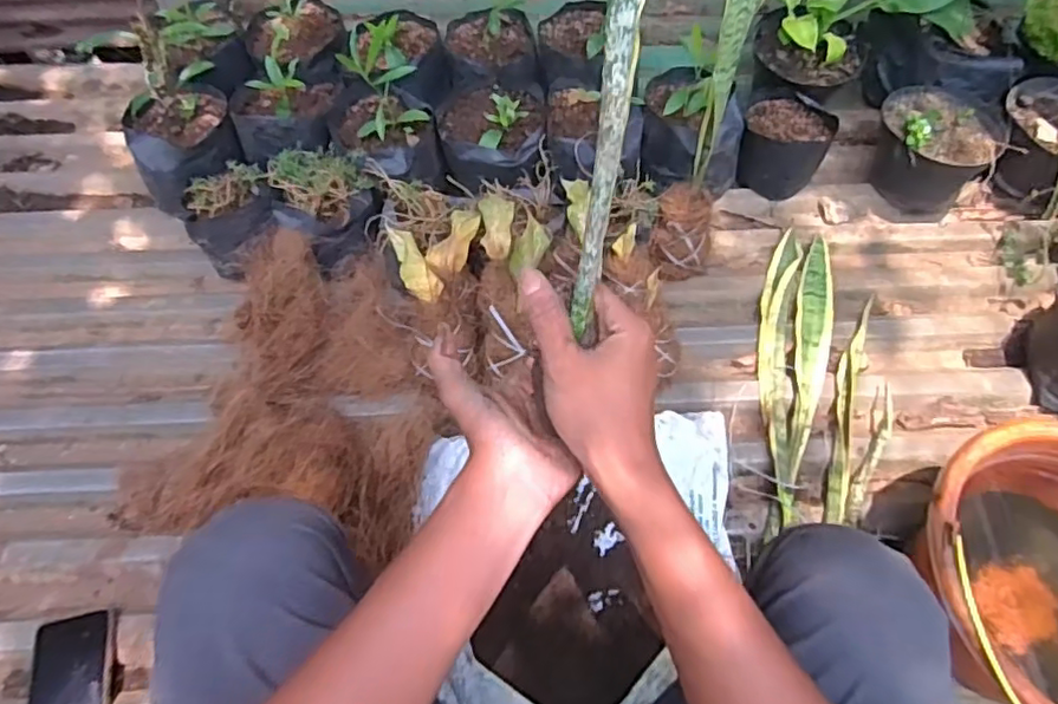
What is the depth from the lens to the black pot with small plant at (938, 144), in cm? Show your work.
Edges: (875, 147), (1005, 146)
True span parallel to the image plane ~ 19.6 cm
Apparent span = sqrt((1005 - 875)**2 + (147 - 146)**2) = 130 px
Focal length ~ 680 px
Depth = focal length * true span / apparent span = 680 * 19.6 / 130 = 102.5 cm
